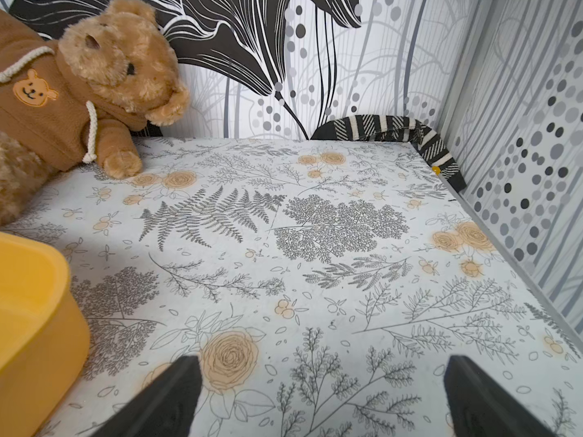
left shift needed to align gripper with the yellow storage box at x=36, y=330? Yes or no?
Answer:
yes
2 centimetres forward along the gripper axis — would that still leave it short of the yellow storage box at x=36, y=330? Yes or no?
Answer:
yes
